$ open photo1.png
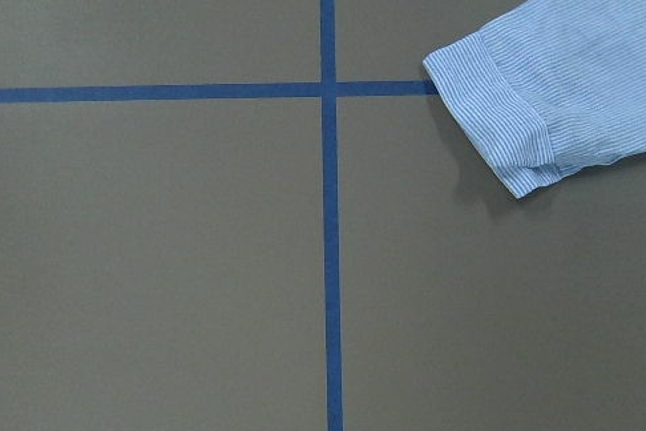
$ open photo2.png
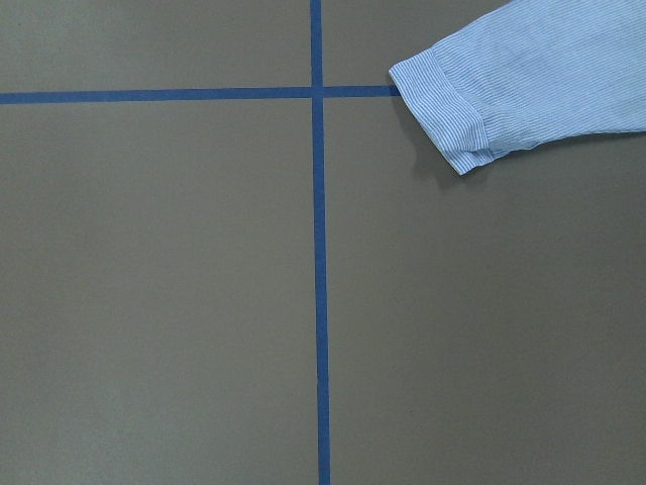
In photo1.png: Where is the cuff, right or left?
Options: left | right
right
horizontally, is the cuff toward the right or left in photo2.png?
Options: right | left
right
